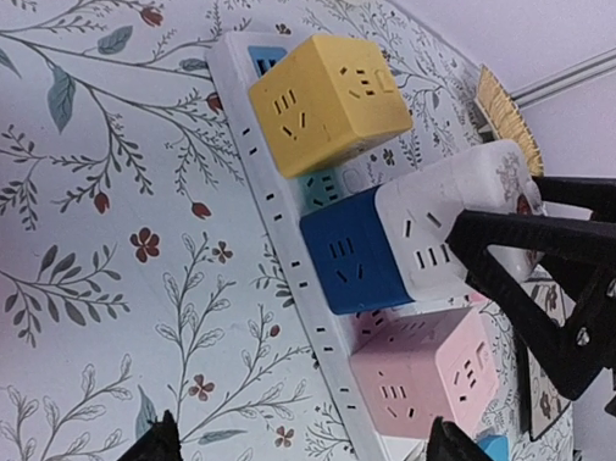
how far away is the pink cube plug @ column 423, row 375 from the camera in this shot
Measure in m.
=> 0.193 m
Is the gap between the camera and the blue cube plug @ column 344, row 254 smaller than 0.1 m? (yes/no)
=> no
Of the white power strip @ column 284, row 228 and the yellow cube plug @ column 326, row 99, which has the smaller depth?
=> the yellow cube plug
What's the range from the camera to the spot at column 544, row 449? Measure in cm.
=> 48.3 cm
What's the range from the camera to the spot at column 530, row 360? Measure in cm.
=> 44.8 cm
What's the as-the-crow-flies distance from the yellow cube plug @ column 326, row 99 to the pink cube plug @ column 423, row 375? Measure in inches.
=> 5.7 in
